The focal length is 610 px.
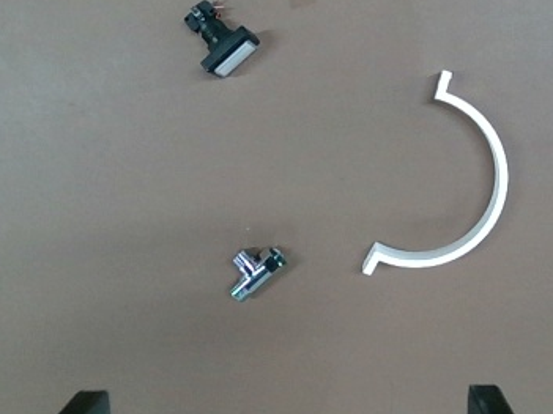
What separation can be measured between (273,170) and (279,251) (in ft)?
0.251

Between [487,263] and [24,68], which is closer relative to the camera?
[487,263]

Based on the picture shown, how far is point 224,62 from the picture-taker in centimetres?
54.3

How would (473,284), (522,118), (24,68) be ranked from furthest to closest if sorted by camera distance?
1. (24,68)
2. (473,284)
3. (522,118)

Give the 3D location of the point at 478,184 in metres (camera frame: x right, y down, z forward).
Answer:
(0.184, -0.020, 0.541)

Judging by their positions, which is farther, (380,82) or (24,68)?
(24,68)

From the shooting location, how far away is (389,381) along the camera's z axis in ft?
1.932

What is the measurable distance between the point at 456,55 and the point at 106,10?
1.065ft

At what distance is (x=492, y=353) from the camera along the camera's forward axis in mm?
567

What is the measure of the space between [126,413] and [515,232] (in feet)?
1.389

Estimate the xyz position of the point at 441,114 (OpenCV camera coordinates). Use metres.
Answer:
(0.149, -0.084, 0.536)

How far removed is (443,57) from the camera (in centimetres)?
52.7

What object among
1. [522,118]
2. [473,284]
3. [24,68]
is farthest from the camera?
[24,68]

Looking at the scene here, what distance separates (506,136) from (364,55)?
0.481 feet

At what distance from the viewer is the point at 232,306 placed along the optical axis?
0.603m

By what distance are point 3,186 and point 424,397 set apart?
458mm

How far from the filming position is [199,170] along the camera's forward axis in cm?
58.5

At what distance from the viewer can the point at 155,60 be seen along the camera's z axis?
1.881 ft

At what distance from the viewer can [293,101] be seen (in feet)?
1.830

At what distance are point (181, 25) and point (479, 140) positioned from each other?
0.292m

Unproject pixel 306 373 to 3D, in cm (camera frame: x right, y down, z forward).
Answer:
(3.0, 16.1, 60.2)

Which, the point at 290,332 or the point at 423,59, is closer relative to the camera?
the point at 423,59

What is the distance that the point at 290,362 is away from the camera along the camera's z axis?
0.603 m
